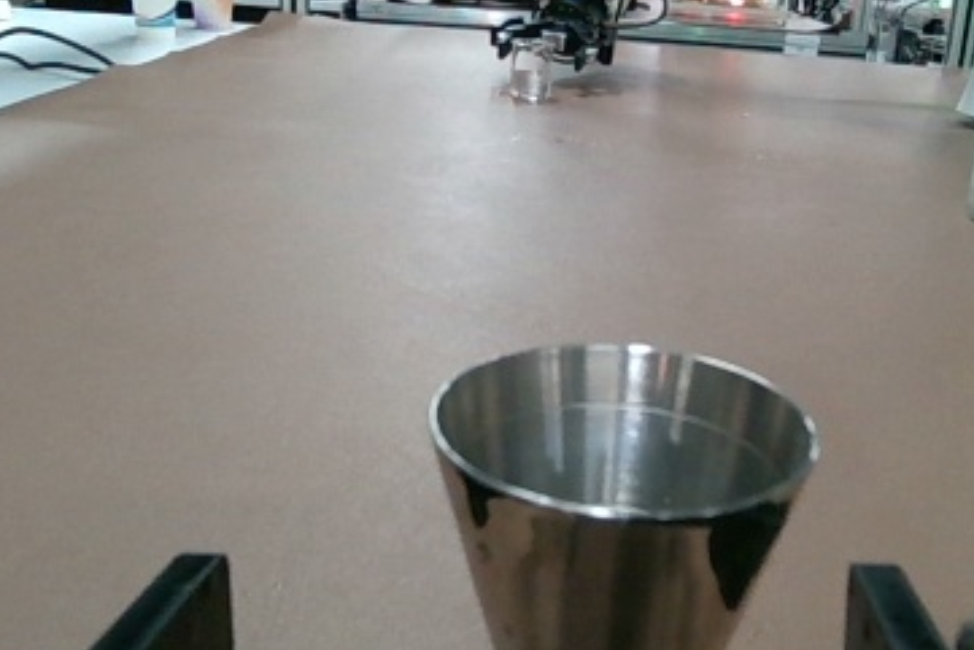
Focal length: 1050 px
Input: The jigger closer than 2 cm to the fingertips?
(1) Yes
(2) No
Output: 2
